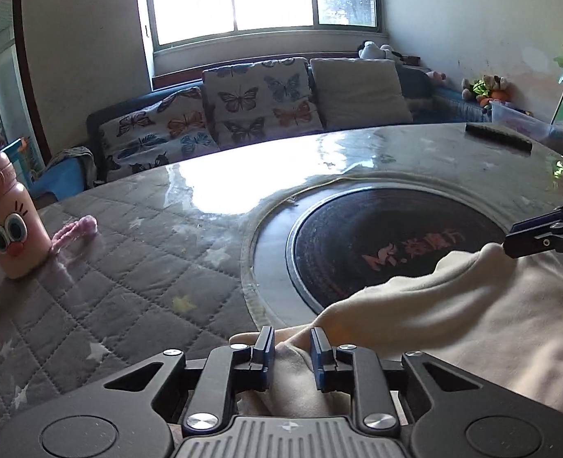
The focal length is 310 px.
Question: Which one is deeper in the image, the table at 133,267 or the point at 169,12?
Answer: the point at 169,12

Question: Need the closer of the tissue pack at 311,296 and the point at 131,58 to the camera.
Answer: not in view

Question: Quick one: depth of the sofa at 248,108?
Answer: 158.1 cm

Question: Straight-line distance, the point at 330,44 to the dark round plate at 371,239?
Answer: 262.9 cm

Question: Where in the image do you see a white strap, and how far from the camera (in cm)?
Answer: not visible

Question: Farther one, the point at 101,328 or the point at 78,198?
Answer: the point at 78,198

